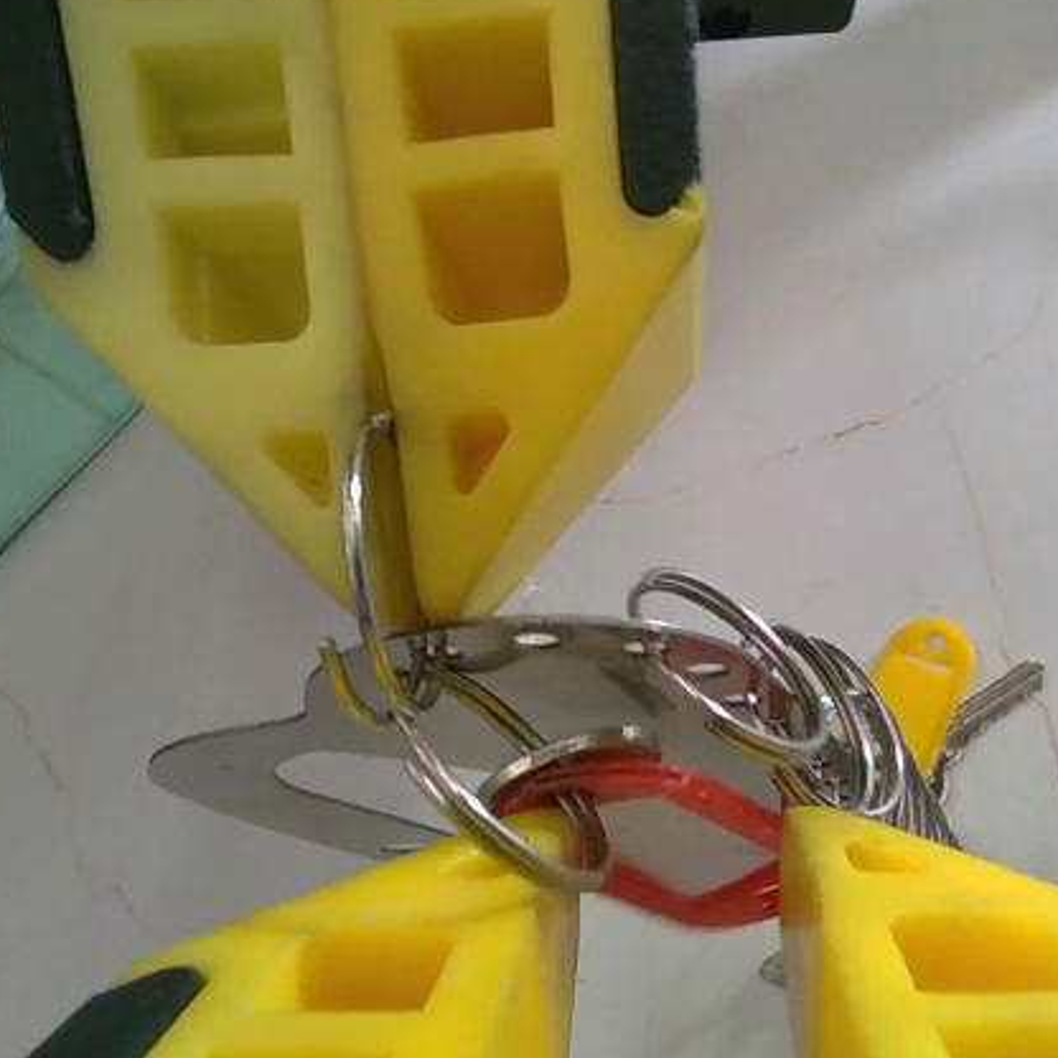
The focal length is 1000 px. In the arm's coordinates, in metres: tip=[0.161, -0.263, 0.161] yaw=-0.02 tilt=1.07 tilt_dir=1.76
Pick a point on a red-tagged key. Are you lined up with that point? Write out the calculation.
Red-tagged key: pixel (700, 810)
Going straight down, the gripper lands at: (746, 901)
Error right in the picture: about 0.000 m
Error up in the picture: about 0.007 m
Picture right, in the arm's axes = (cos(yaw), sin(yaw)) = (cos(-0.02), sin(-0.02)) = (1.000, -0.020)
Picture up, in the arm's axes = (-sin(yaw), cos(yaw)) = (0.020, 1.000)
Move = error right * picture right + error up * picture up = 0.000 * (1.000, -0.020) + 0.007 * (0.020, 1.000) = (0.000, 0.007) m
New position = tip + move = (0.161, -0.263) + (0.000, 0.007) = (0.161, -0.256) m
Distance to move = sqrt(0.000^2 + 0.007^2) = 0.007 m
Lined up (within 0.02 m)? 0.007 < 0.02, so yes
